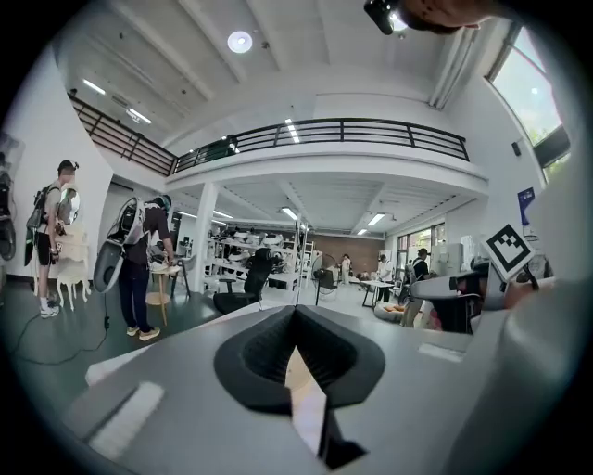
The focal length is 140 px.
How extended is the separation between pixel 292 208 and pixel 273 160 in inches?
94.46

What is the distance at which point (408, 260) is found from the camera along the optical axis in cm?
461.2

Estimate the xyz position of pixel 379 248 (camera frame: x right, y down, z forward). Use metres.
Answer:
(3.433, 0.484, 5.269)

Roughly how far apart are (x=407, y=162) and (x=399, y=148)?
23.3 centimetres

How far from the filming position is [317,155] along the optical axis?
198.1cm

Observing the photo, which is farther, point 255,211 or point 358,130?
point 255,211

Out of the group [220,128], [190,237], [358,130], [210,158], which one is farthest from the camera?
[190,237]

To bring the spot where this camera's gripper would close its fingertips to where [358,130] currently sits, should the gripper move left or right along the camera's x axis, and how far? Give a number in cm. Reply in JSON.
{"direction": "right", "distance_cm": 111.6}

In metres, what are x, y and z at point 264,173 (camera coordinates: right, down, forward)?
(-0.535, -1.054, 2.206)

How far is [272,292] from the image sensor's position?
2.40 metres

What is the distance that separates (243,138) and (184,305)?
368.0 centimetres

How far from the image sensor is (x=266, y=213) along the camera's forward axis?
5.69 m

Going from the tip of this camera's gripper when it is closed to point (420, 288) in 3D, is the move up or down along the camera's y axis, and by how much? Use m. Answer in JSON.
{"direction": "down", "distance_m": 0.030}

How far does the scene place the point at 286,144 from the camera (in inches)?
95.42

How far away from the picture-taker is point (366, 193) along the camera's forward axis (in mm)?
2890

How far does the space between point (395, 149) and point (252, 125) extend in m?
5.82

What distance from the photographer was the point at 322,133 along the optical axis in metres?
2.21

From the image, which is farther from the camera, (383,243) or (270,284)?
(383,243)

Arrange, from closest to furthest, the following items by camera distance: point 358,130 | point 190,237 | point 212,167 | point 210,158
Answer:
point 358,130
point 212,167
point 210,158
point 190,237

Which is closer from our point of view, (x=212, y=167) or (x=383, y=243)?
(x=212, y=167)

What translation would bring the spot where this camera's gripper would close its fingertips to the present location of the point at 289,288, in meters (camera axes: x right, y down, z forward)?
(-0.107, 0.706, 1.869)

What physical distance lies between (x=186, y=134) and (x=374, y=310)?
330.18 inches

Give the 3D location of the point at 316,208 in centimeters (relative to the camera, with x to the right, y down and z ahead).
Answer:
(64.4, -90.5, 439.4)

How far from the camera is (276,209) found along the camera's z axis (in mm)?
4965

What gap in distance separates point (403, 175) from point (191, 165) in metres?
5.06

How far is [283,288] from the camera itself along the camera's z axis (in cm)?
272.2

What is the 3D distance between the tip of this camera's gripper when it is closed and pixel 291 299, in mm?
2052
